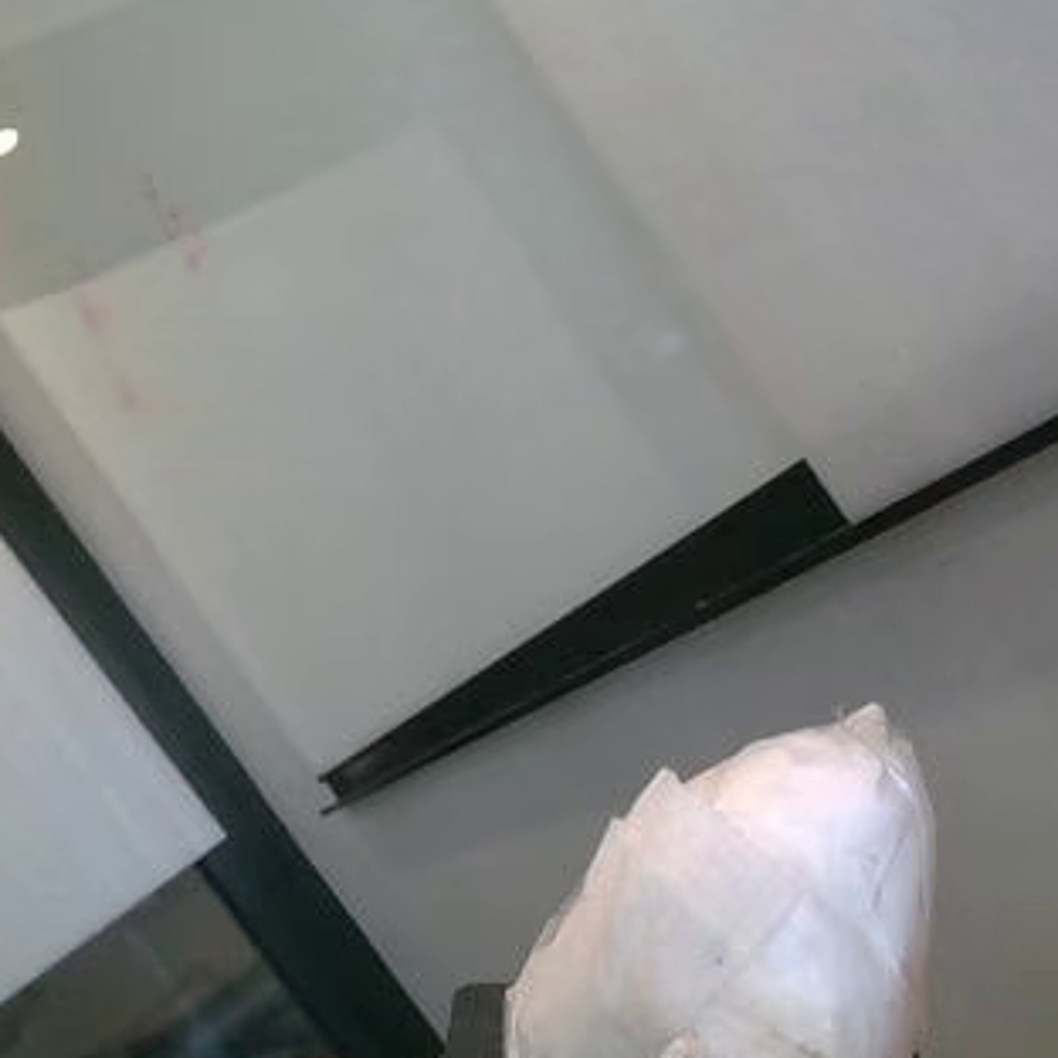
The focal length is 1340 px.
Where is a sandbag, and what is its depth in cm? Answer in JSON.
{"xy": [744, 917], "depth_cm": 13.3}
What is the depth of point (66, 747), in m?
2.180
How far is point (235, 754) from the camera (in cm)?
229.5
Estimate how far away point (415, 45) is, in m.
0.827
